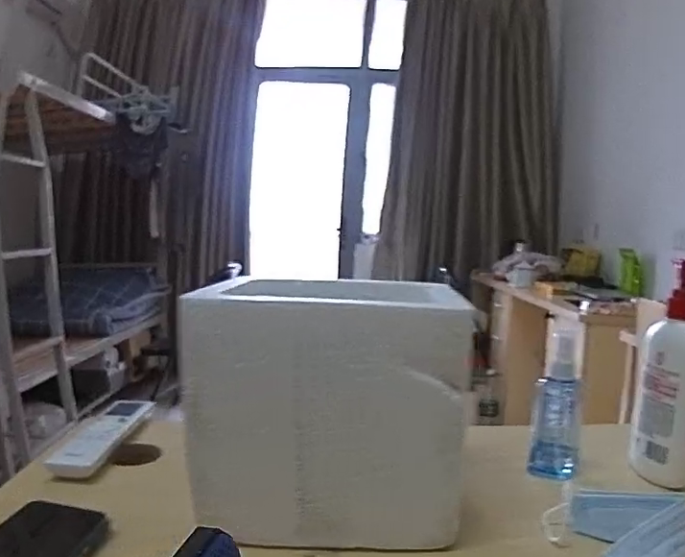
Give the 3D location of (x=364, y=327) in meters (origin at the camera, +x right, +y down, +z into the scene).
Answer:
(0.012, 0.028, 0.340)

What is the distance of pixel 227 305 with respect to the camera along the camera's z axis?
34.3 centimetres

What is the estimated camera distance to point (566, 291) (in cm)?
235.4

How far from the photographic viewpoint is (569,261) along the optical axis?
287.0 cm

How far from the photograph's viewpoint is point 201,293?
14.17 inches

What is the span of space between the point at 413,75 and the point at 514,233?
123.5cm

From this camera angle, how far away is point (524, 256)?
10.074 ft

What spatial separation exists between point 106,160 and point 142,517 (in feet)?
12.524

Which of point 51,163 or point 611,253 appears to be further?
point 51,163

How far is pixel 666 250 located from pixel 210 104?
2873 mm

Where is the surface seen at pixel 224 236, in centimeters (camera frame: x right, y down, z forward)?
(-77.0, -27.6, 377.1)

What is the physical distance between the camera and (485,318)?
3.156m

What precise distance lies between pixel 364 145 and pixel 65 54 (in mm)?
2274

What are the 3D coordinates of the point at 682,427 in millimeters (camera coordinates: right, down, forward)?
(276, 120, 416)

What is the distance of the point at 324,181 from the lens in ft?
12.845

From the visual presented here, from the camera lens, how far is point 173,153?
3.490 meters

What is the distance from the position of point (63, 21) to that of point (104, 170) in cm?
109.5

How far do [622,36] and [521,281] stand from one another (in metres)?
1.443

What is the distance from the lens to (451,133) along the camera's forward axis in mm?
3673

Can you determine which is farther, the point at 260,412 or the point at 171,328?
the point at 171,328

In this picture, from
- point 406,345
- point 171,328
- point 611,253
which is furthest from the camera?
point 171,328

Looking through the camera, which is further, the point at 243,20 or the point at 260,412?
the point at 243,20

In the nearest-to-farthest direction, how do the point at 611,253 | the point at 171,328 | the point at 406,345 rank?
the point at 406,345 < the point at 611,253 < the point at 171,328
